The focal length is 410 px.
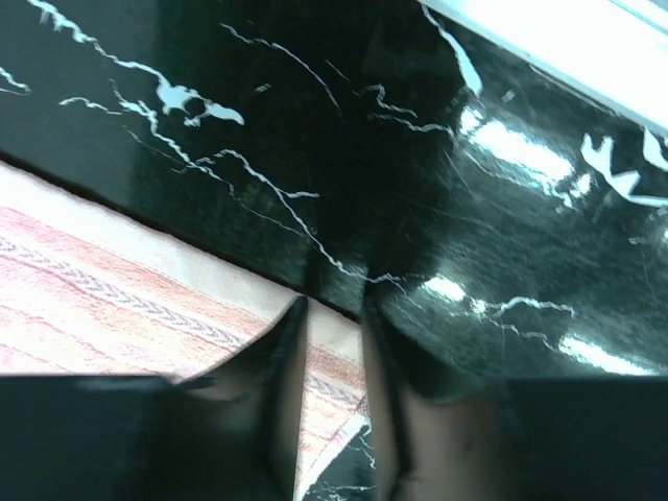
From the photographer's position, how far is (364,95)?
114 mm

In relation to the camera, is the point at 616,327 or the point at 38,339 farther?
the point at 38,339

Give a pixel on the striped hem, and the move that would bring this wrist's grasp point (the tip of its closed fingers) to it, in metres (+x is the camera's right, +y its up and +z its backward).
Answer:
(103, 282), offset (-0.092, 0.008, -0.013)

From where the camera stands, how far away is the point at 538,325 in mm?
145

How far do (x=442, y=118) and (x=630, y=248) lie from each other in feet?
0.239

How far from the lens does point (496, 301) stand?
0.468 feet

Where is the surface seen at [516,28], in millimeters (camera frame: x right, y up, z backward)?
(44, 56, -101)

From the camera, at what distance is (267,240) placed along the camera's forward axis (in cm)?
14.3

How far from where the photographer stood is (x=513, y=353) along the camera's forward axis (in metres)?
0.153

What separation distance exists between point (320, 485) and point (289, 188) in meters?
0.170

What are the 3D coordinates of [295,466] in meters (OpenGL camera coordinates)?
(-0.012, -0.059, -0.114)

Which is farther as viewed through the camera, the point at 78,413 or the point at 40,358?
the point at 40,358

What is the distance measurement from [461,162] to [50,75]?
12.7 cm

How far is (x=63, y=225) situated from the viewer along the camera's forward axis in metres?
0.150

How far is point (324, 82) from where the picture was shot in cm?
11.4

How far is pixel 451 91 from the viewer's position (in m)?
0.110

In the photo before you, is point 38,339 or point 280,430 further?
point 38,339

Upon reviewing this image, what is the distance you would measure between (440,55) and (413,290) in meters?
0.076
